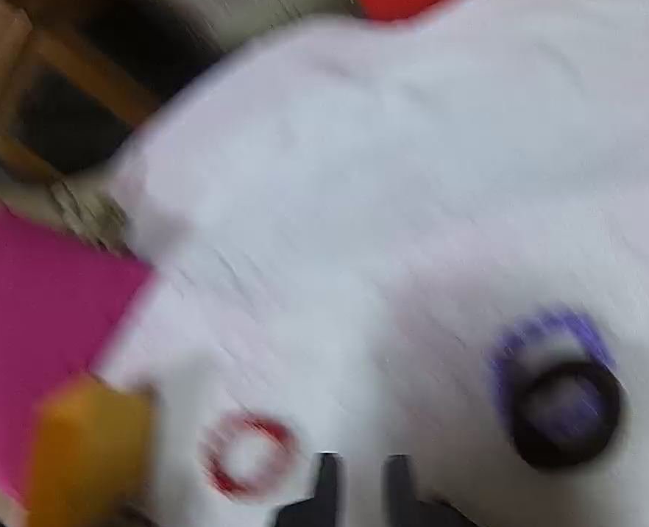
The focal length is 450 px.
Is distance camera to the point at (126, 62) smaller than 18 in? No
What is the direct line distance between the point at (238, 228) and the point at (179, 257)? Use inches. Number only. 5.5
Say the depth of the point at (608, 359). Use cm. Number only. 15.0
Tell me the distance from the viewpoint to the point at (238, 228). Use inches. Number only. 18.1
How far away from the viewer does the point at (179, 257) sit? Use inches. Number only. 21.9
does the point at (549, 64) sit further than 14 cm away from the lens Yes
